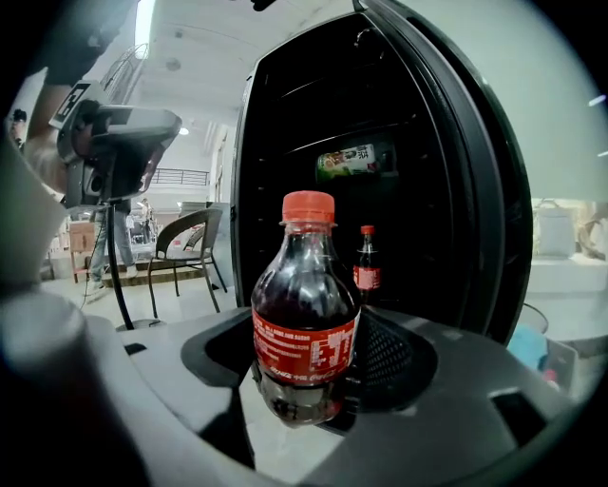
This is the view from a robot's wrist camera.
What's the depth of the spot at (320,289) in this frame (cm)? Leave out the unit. 6.5
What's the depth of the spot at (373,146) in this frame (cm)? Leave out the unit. 38.8
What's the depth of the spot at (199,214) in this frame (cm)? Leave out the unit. 74.9
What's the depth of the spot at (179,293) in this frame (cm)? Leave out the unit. 103.9
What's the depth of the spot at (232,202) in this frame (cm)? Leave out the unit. 28.0
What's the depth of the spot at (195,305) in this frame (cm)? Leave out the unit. 87.5
